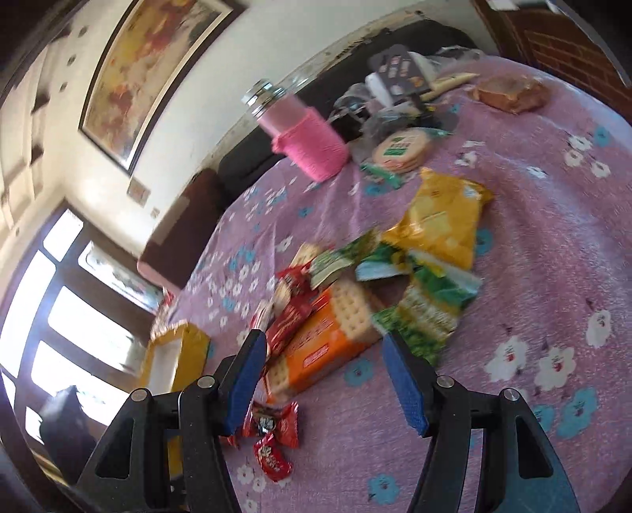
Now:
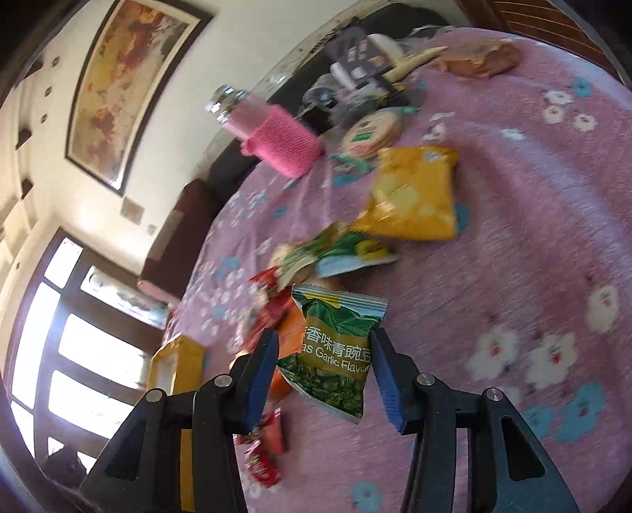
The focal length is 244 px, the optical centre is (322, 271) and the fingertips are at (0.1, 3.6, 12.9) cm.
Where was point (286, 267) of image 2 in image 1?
[321, 266]
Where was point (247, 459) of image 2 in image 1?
[258, 451]
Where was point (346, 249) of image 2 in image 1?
[382, 257]
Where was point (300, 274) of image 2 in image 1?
[333, 275]
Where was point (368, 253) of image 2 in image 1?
[401, 263]
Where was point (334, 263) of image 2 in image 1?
[372, 268]
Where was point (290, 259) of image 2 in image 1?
[325, 260]
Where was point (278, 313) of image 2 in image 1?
[306, 310]
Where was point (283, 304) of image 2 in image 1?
[311, 302]
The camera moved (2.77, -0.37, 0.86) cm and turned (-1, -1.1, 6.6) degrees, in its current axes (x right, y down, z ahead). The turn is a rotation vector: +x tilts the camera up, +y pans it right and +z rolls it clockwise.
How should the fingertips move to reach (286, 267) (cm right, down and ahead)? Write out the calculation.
Match in image 1: (321, 266)
Lens distortion: small
Corrected for the turn = (321, 266) rotated by (1, 1.1, -6.6) degrees = (325, 262)
Parallax in x = 325 − 286 = 39 px
Pixels from centre = 325 − 322 = 3 px
Depth = (focal length × move right − pixels from centre × move ahead) / parallax = (244 × 2.77 − 3 × 0.86) / 39 = (675.88 − 2.58) / 39 = 673.3 / 39 = 17.3 cm
Right of the camera = (x − centre x) × depth / focal length = (286 − 322) × 17.3 / 244 = -2.6 cm
Down from the camera = (y − centre y) × depth / focal length = (267 − 271) × 17.3 / 244 = -0.3 cm
From the fingertips = (right, down, depth) − fingertips = (-2.6, -0.3, 17.3) − (0.1, 3.6, 12.9) = (-2.7, -3.9, 4.4) cm
Between the fingers? no
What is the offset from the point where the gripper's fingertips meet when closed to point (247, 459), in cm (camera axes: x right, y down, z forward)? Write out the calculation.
Match in image 1: (258, 451)
Lens distortion: too large to triangulate
Depth ≈ 14.4 cm
Right of the camera ≈ -6.0 cm
Down from the camera ≈ 14.9 cm
From the fingertips = (right, down, depth) − fingertips = (-6.0, 14.9, 14.4) − (0.1, 3.6, 12.9) = (-6.1, 11.3, 1.5) cm
Between the fingers? no
